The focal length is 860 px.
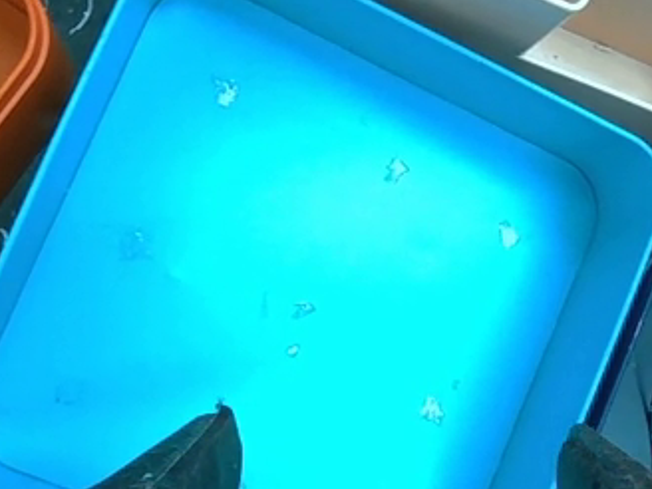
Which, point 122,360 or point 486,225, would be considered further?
point 486,225

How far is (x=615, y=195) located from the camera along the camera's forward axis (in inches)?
12.33

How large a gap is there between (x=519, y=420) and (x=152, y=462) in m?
0.23

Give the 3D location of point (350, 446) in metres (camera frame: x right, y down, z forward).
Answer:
(0.010, 0.075, 0.313)

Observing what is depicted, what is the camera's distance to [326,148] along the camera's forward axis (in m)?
0.32

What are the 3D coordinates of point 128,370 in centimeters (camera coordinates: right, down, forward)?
(-6.8, 4.5, 30.5)

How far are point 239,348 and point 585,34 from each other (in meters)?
0.17

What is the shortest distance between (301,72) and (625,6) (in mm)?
116

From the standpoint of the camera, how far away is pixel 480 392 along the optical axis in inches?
12.65

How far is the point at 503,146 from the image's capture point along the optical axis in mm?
330

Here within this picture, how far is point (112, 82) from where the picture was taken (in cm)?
29.9

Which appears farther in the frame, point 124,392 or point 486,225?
point 486,225

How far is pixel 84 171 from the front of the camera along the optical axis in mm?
308

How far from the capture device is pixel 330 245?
0.32 metres

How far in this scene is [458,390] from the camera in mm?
320

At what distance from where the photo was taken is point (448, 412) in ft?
1.05

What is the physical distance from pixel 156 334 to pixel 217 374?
26 mm

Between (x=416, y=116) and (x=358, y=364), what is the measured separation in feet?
0.31

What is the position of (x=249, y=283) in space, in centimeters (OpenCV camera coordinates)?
(-2.7, 1.4, 31.3)

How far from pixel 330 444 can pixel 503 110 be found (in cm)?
13.6
